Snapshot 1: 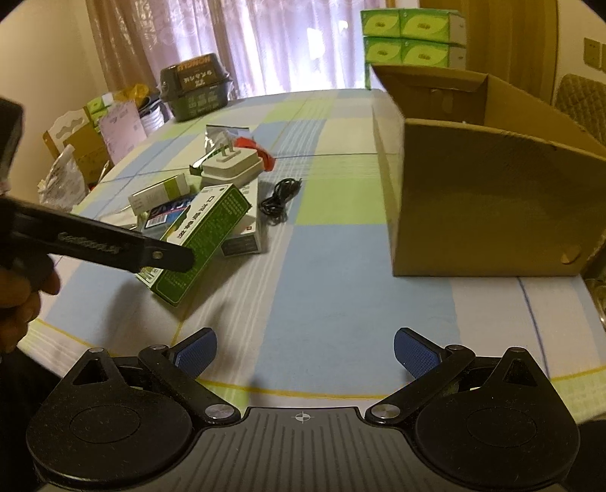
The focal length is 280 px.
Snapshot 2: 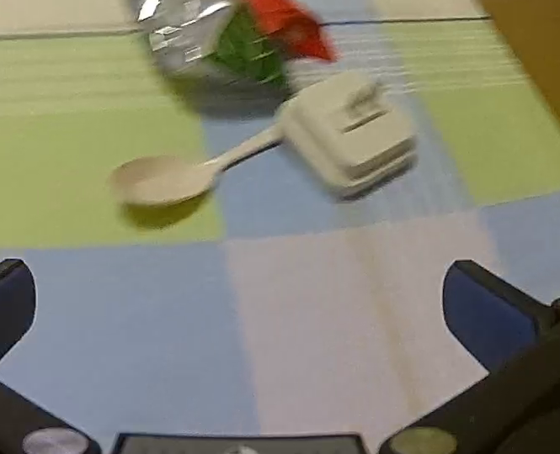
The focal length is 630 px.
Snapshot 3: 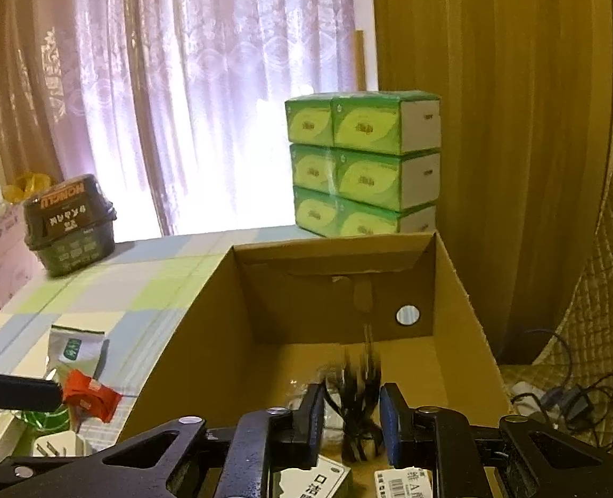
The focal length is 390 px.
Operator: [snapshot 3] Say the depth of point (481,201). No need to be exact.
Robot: 29 inches
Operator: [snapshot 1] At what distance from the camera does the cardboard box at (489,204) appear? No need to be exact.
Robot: 6 inches
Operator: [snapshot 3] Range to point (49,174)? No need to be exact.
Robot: 65 inches
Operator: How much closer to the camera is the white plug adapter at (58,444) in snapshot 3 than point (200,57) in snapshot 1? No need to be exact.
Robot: 12 inches
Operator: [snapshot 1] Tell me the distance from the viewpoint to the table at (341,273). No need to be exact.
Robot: 10 inches
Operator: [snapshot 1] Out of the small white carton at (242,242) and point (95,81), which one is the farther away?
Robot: Point (95,81)
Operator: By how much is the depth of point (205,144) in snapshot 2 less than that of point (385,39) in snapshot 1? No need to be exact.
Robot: 7 inches
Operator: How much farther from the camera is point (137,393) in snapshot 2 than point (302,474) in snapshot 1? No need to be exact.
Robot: 9 inches
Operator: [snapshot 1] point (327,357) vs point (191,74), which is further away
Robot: Point (191,74)
